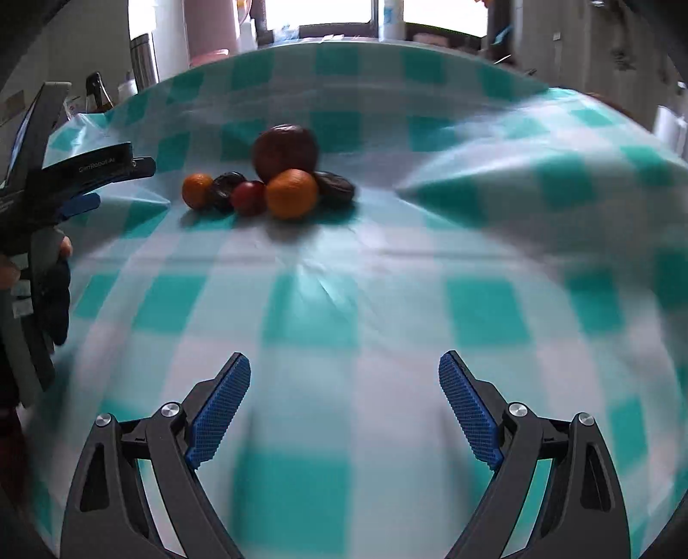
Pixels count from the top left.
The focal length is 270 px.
The estimated depth of the point at (474,112) from the camera is 24.7cm.
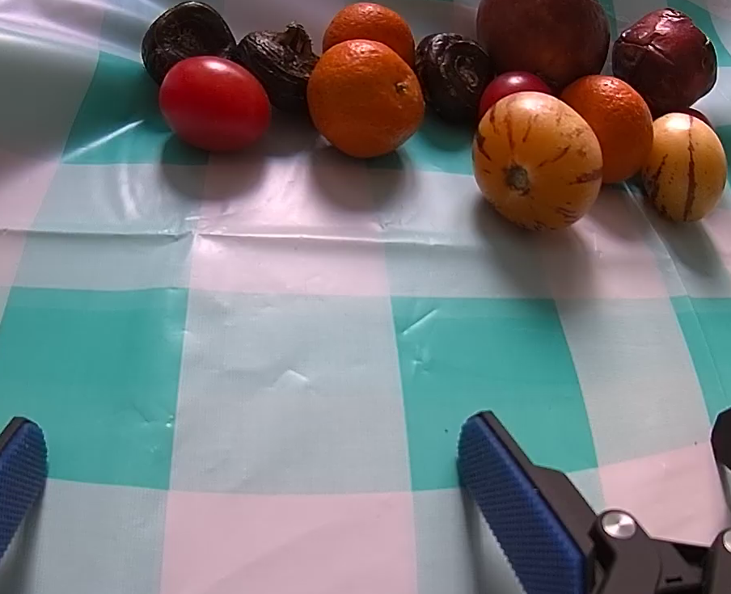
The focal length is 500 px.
The estimated depth of the point at (358,593) from the camera is 9.8cm.
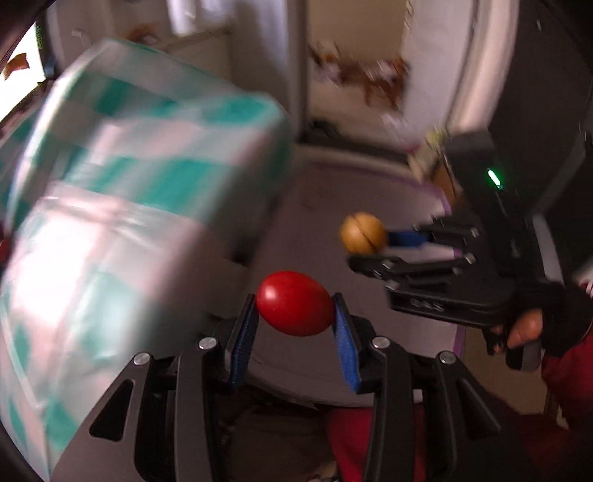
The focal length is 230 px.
The estimated depth of the point at (130,327) from the camera is 9.5cm.
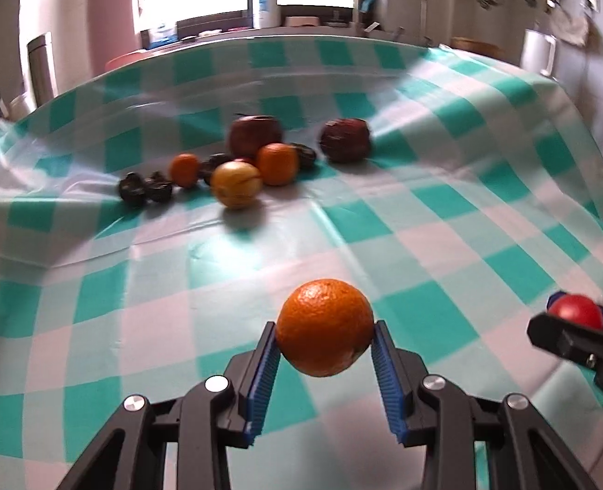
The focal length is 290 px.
The estimated depth of the point at (425,49) from the camera is 45.2cm.
